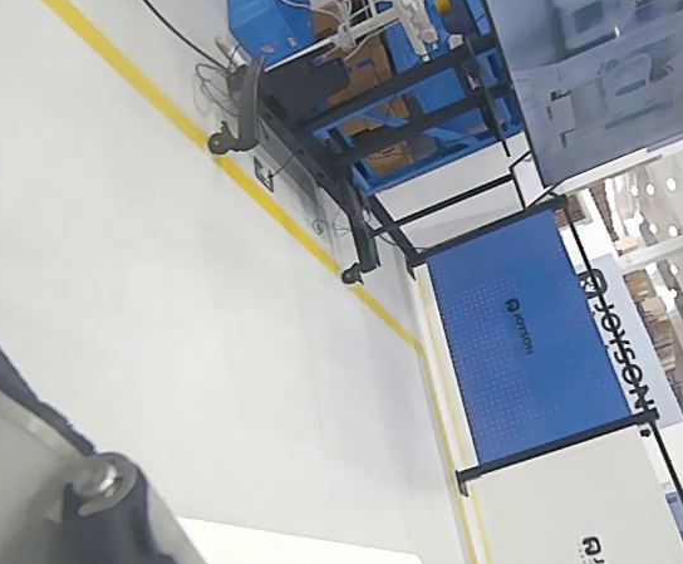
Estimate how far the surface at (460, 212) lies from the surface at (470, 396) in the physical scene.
approx 1.16 m
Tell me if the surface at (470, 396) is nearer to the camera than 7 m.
Yes
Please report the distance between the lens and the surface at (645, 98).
2.45 m, roughly.
